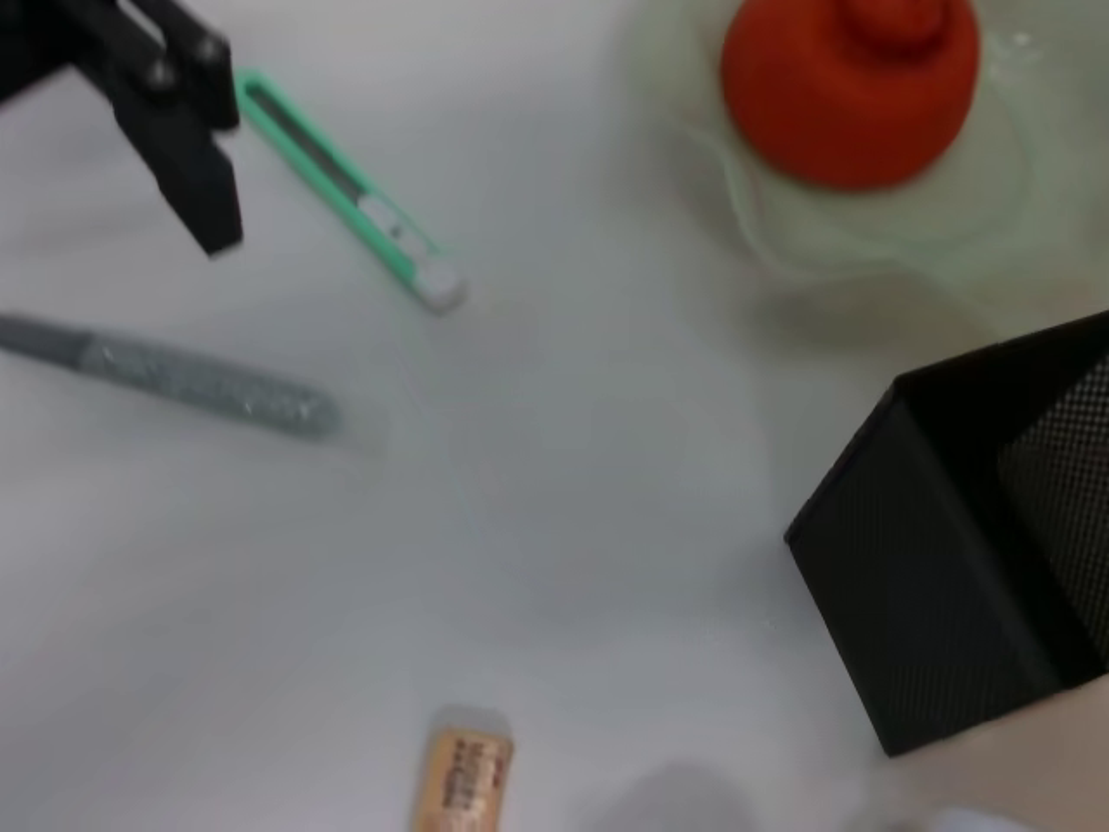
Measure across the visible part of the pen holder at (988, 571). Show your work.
Actual size ≈ 7.1 cm
Edges: (924, 368), (1049, 695)
Size in pixels = √((1049 − 924)² + (695 − 368)²) = 350 px
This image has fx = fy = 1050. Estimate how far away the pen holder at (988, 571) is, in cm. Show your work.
Distance from the camera = focal length × actual size ÷ size in pixels = 1050 × 7.1 ÷ 350 = 21.3 cm
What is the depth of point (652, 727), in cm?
29.7
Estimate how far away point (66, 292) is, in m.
0.35
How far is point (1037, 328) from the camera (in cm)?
35.8
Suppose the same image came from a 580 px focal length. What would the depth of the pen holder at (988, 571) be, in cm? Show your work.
Distance from the camera = focal length × actual size ÷ size in pixels = 580 × 7.1 ÷ 350 = 11.8 cm
